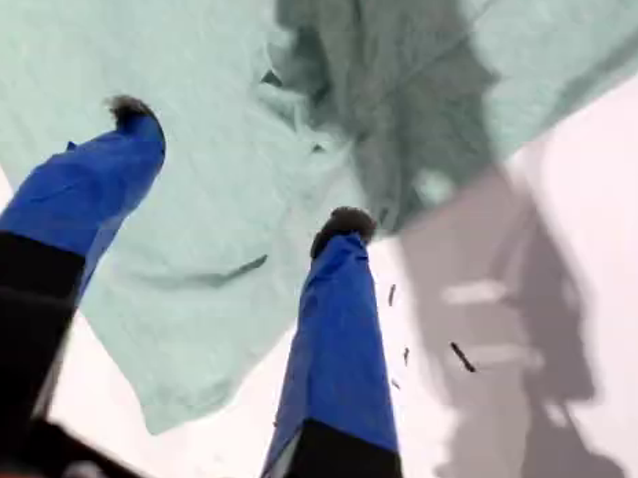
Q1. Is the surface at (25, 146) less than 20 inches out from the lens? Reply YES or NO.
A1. YES

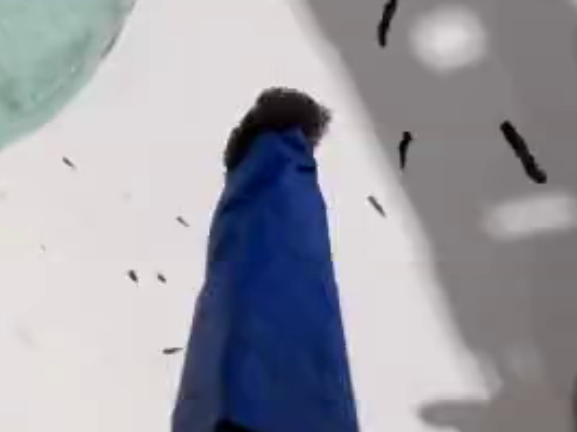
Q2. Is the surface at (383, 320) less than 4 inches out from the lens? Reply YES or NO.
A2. NO

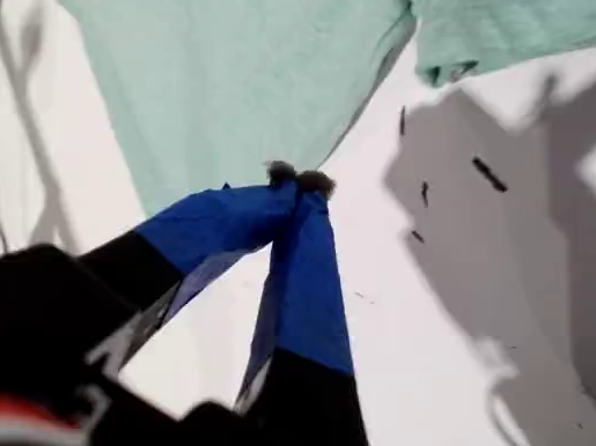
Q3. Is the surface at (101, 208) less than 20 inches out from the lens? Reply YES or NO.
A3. YES

